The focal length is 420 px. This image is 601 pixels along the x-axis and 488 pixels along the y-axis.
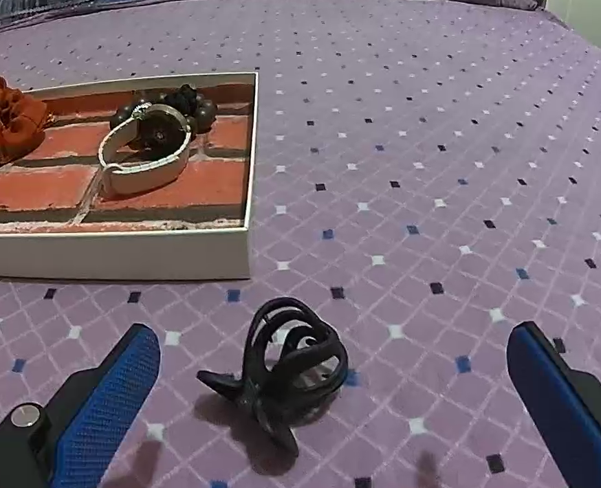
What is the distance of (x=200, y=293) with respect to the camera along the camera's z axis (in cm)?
21.4

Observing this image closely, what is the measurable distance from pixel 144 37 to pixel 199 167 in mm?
466

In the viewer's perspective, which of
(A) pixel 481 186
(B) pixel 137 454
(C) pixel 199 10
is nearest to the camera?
(B) pixel 137 454

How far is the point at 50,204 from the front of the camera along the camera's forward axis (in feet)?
0.890

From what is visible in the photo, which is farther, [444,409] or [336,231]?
[336,231]

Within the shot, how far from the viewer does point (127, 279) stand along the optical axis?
0.712 ft

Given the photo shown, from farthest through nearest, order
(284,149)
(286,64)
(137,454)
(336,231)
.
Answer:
(286,64), (284,149), (336,231), (137,454)

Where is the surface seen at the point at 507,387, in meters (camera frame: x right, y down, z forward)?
(0.090, 0.066, 0.165)

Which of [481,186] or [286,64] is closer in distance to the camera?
[481,186]

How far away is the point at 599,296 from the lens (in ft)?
0.655

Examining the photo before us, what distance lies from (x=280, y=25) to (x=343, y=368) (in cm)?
64.6

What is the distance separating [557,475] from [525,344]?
0.282ft

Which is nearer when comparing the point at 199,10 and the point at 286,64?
the point at 286,64

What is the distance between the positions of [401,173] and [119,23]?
2.398 feet

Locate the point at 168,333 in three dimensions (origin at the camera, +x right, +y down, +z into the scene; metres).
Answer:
(-0.063, 0.043, 0.194)

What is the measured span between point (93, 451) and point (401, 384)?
13.3cm

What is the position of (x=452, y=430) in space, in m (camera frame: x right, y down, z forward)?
(0.060, 0.077, 0.153)

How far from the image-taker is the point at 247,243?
209mm

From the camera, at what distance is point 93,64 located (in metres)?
0.516

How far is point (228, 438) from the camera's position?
0.506ft

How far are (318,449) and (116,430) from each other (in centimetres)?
8.9

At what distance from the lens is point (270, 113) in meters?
0.387

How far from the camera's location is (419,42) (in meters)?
0.587
